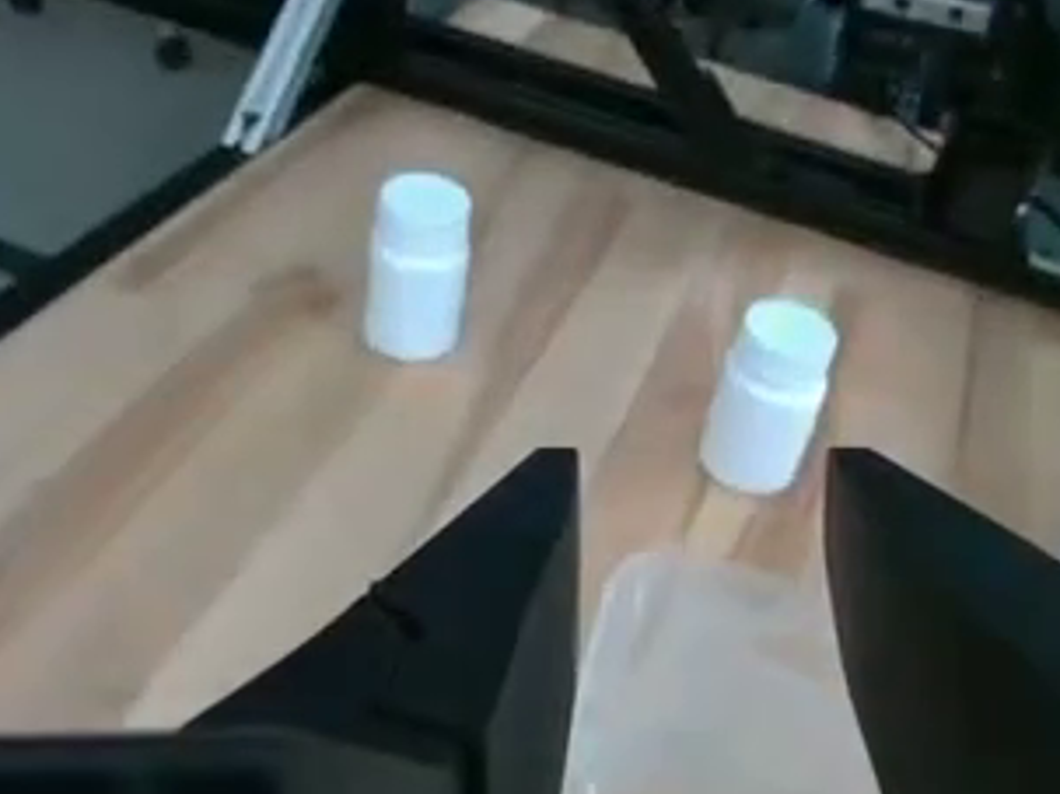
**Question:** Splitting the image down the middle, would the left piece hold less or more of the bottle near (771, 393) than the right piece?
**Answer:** less

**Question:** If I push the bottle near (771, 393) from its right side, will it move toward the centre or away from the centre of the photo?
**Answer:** toward the centre

